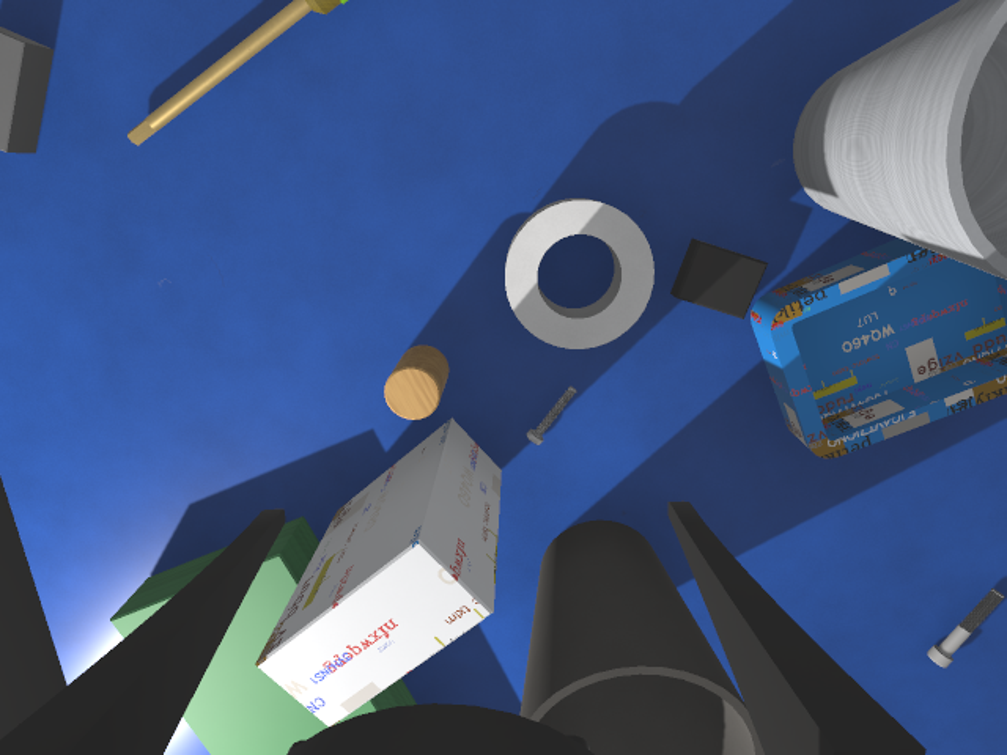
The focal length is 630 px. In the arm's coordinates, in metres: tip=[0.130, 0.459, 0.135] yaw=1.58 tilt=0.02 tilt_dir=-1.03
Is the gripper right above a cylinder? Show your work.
Cylinder: at (417, 383)
Spot straight below the gripper: (490, 393)
Offset right in the picture ≈ -0.026 m
Offset up in the picture ≈ 0.016 m
Picture right, in the arm's axes = (cos(yaw), sin(yaw)) = (cos(1.58), sin(1.58)) = (-0.009, 1.000)
Picture up, in the arm's axes = (-sin(yaw), cos(yaw)) = (-1.000, -0.009)
Move = offset right × picture right + offset up × picture up = -0.026 × (-0.009, 1.000) + 0.016 × (-1.000, -0.009) = (-0.016, -0.026) m
Goal = tip + move = (0.130, 0.459) + (-0.016, -0.026) = (0.114, 0.433) m
Distance to move = √((-0.016)² + (-0.026)²) = 0.031 m
Lined up (within 0.02 m)? 0.031 ≥ 0.02, so no
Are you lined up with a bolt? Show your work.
Bolt: at (549, 417)
Spot straight below the gripper: (490, 393)
Offset right in the picture ≈ 0.026 m
Offset up in the picture ≈ -0.009 m
Picture right, in the arm's axes = (cos(yaw), sin(yaw)) = (cos(1.58), sin(1.58)) = (-0.009, 1.000)
Picture up, in the arm's axes = (-sin(yaw), cos(yaw)) = (-1.000, -0.009)
Move = offset right × picture right + offset up × picture up = 0.026 × (-0.009, 1.000) + (-0.009) × (-1.000, -0.009) = (0.009, 0.026) m
Goal = tip + move = (0.130, 0.459) + (0.009, 0.026) = (0.139, 0.485) m
Distance to move = √(0.009² + 0.026²) = 0.028 m
Lined up (within 0.02 m)? 0.028 ≥ 0.02, so no
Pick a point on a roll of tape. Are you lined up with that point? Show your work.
Roll of tape: at (603, 310)
Spot straight below the gripper: (490, 393)
Offset right in the picture ≈ 0.045 m
Offset up in the picture ≈ 0.040 m
Picture right, in the arm's axes = (cos(yaw), sin(yaw)) = (cos(1.58), sin(1.58)) = (-0.009, 1.000)
Picture up, in the arm's axes = (-sin(yaw), cos(yaw)) = (-1.000, -0.009)
Move = offset right × picture right + offset up × picture up = 0.045 × (-0.009, 1.000) + 0.040 × (-1.000, -0.009) = (-0.040, 0.045) m
Goal = tip + move = (0.130, 0.459) + (-0.040, 0.045) = (0.090, 0.504) m
Distance to move = √((-0.040)² + 0.045²) = 0.060 m
Lined up (within 0.02 m)? 0.060 ≥ 0.02, so no
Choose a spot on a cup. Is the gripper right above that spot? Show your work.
Cup: at (622, 633)
Spot straight below the gripper: (490, 393)
Offset right in the picture ≈ 0.046 m
Offset up in the picture ≈ -0.053 m
Picture right, in the arm's axes = (cos(yaw), sin(yaw)) = (cos(1.58), sin(1.58)) = (-0.009, 1.000)
Picture up, in the arm's axes = (-sin(yaw), cos(yaw)) = (-1.000, -0.009)
Move = offset right × picture right + offset up × picture up = 0.046 × (-0.009, 1.000) + (-0.053) × (-1.000, -0.009) = (0.053, 0.046) m
Goal = tip + move = (0.130, 0.459) + (0.053, 0.046) = (0.183, 0.505) m
Distance to move = √(0.053² + 0.046²) = 0.070 m
Lined up (within 0.02 m)? 0.070 ≥ 0.02, so no
